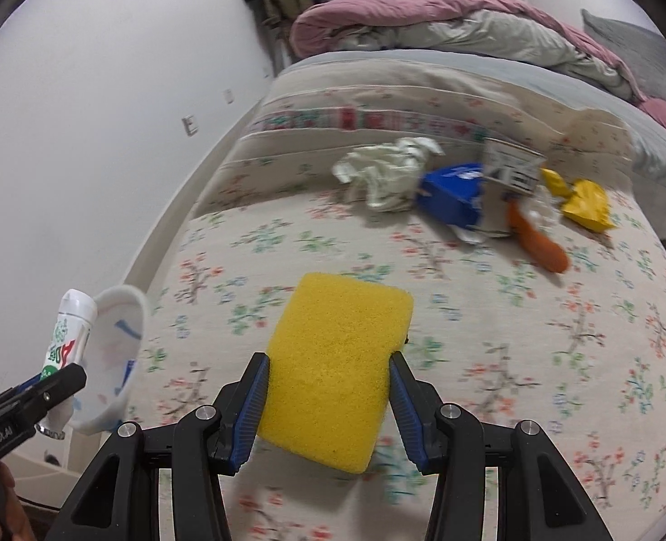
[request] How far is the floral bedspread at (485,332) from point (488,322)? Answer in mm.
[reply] 8 mm
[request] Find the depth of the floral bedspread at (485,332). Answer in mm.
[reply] 160 mm
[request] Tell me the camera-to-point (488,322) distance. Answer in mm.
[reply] 163 mm
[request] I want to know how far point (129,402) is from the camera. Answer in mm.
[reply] 162 mm
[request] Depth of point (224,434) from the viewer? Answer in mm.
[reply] 64 mm
